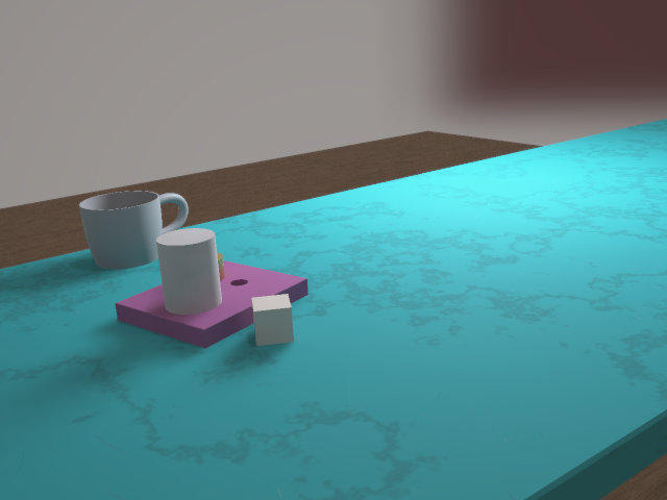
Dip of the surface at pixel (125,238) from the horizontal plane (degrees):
85 degrees
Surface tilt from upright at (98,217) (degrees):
1 degree
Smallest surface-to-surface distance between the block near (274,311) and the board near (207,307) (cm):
1 centimeter
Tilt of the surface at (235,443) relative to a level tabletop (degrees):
0 degrees
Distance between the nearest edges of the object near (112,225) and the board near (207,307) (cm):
8 centimeters
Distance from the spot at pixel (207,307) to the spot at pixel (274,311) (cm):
6 centimeters
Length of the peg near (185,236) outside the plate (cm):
5 centimeters
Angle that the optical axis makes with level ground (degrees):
18 degrees
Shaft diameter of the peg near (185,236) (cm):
4 centimeters
